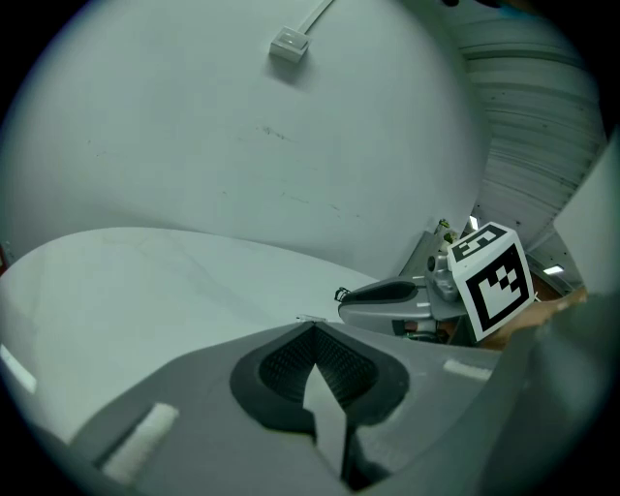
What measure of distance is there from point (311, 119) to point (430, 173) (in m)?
0.671

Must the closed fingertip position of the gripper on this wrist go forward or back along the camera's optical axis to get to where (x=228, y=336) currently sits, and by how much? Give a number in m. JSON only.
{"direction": "forward", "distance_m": 0.053}

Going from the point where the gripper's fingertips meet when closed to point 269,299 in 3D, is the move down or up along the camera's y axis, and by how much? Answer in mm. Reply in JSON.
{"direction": "down", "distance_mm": 37}

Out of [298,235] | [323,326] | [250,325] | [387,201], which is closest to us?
[323,326]

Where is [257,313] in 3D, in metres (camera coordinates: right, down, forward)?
(-0.087, 0.102, 0.216)

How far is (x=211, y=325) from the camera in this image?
0.539 ft

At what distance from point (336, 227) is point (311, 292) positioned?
11.35 inches

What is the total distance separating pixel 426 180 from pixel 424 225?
282 millimetres

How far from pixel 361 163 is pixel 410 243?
60.2 cm

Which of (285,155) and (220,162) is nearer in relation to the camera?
(220,162)

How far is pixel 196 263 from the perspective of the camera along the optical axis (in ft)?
0.828

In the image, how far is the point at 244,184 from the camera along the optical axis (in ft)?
1.146

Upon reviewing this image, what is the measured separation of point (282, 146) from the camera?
33.7 centimetres

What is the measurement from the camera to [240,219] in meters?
0.389

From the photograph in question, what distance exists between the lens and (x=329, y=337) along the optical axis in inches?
3.43

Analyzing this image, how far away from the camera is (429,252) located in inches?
29.16

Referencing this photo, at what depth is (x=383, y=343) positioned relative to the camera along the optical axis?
6.9cm

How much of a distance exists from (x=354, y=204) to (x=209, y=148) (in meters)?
0.478

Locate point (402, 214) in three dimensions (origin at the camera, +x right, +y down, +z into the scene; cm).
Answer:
(44.5, -17.5, 63.4)

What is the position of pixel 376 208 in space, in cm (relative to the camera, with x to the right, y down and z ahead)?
(26.6, -17.1, 55.6)

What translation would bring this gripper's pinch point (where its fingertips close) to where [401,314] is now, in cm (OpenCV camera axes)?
(7.6, 0.6, 0.7)

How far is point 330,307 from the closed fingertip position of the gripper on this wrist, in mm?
199

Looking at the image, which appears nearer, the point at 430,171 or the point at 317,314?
the point at 317,314

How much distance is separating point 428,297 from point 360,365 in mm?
110

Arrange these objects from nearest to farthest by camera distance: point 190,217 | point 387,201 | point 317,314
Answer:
point 317,314
point 190,217
point 387,201

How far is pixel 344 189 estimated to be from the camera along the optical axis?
1.524 feet

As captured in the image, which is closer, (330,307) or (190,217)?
(330,307)
